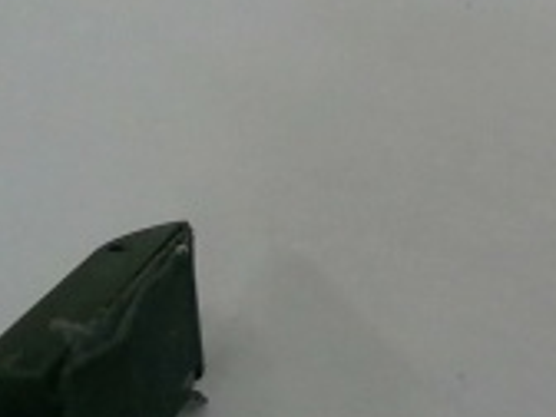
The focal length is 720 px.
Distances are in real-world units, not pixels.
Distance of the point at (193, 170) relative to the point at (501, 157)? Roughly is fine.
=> 57 millimeters
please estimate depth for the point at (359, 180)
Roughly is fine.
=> 133 millimeters
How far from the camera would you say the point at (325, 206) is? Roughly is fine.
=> 131 millimeters
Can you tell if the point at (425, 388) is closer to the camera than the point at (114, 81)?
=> yes
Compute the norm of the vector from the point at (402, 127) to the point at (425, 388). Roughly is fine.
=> 50 millimeters
